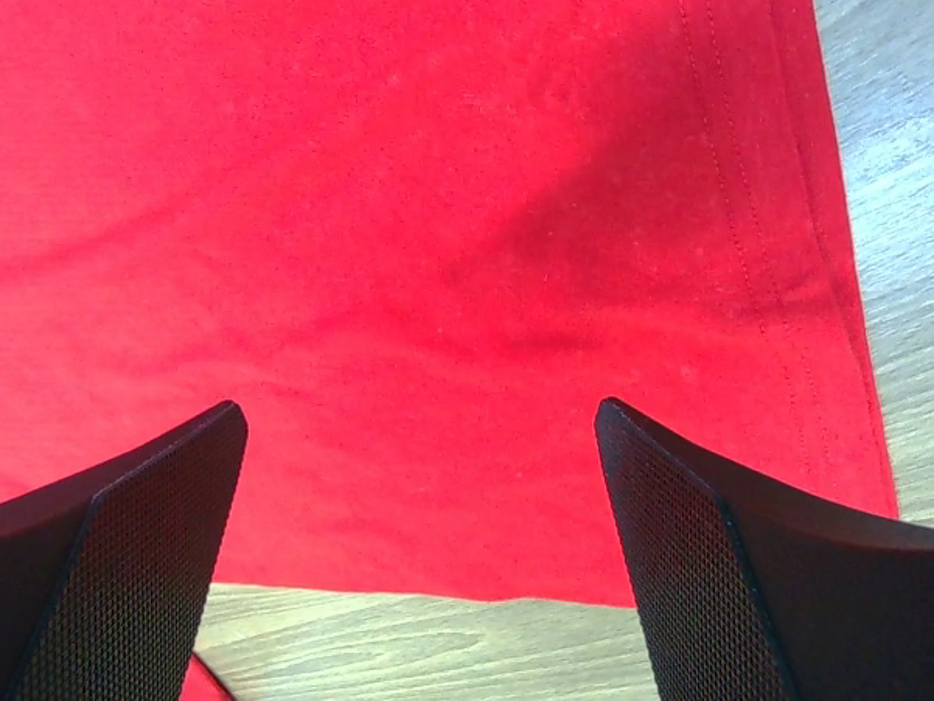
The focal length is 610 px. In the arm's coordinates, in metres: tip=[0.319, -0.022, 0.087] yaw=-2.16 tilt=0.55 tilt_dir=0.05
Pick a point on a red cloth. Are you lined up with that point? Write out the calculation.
Red cloth: pixel (414, 207)
Spot straight below the gripper: (496, 301)
Gap right in the picture ≈ -0.029 m
Gap up in the picture ≈ 0.031 m
Picture right, in the arm's axes = (cos(yaw), sin(yaw)) = (cos(-2.16), sin(-2.16)) = (-0.556, -0.831)
Picture up, in the arm's axes = (-sin(yaw), cos(yaw)) = (0.831, -0.556)
Move = gap right × picture right + gap up × picture up = -0.029 × (-0.556, -0.831) + 0.031 × (0.831, -0.556) = (0.042, 0.007) m
Goal = tip + move = (0.319, -0.022) + (0.042, 0.007) = (0.361, -0.015) m
Length of the move = √(0.042² + 0.007²) = 0.043 m
Lined up (within 0.02 m)? 0.043 ≥ 0.02, so no
